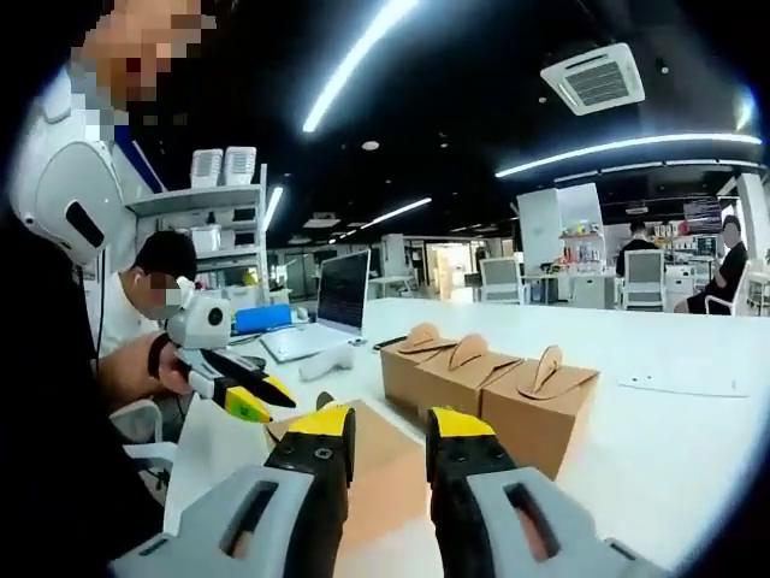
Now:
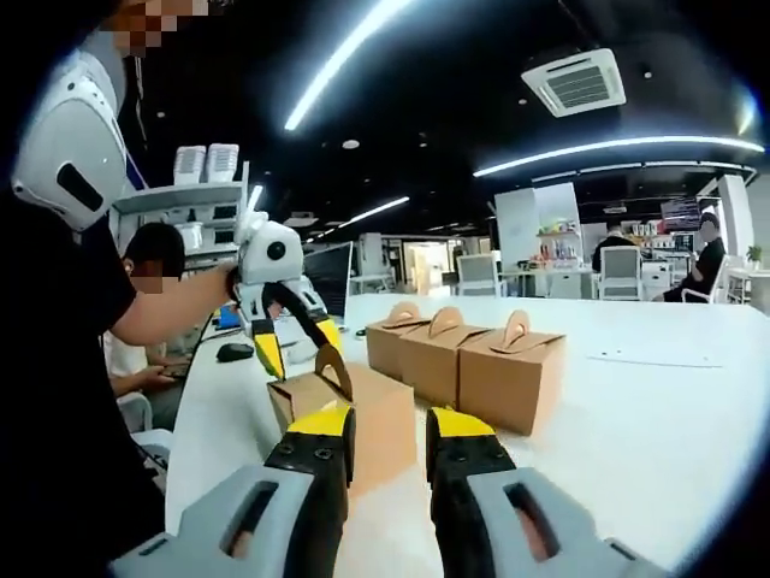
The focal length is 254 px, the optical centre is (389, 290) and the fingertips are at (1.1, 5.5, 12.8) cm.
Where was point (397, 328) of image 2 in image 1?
[415, 353]
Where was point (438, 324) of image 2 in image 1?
[460, 355]
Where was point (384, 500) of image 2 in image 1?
[394, 543]
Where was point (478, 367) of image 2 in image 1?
[503, 410]
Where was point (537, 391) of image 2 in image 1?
[566, 442]
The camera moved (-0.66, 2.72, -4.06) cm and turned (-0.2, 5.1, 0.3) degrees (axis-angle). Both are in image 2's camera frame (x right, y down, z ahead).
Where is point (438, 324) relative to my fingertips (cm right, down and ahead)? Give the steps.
Match in image 1: (460, 355)
Lens distortion: too large to triangulate
Estimated depth: about 31.4 cm
Right of the camera: about 6.2 cm
Down from the camera: about 4.3 cm
Offset = (right, down, depth) - fingertips = (6.2, 4.3, 31.4) - (1.1, 5.5, 12.8) = (5.1, -1.2, 18.6) cm
Between the fingers? no
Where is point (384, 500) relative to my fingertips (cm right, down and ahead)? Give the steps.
Match in image 1: (394, 543)
Lens distortion: too large to triangulate
Estimated depth: about 14.7 cm
Right of the camera: about -0.4 cm
Down from the camera: about 16.2 cm
Offset = (right, down, depth) - fingertips = (-0.4, 16.2, 14.7) - (1.1, 5.5, 12.8) = (-1.5, 10.7, 1.9) cm
Between the fingers? no
